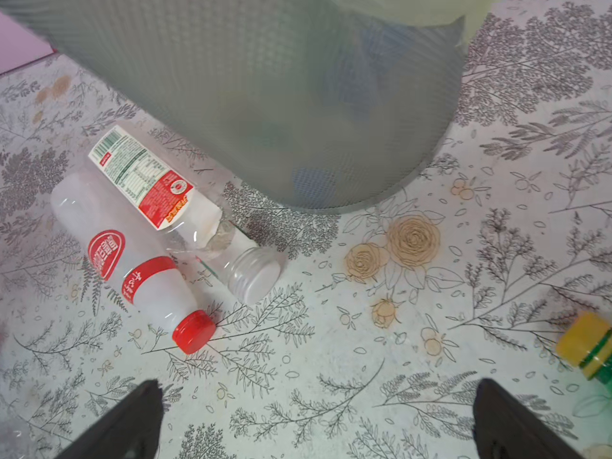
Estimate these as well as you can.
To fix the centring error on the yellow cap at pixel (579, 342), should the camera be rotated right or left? Right
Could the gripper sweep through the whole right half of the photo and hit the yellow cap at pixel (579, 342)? Yes
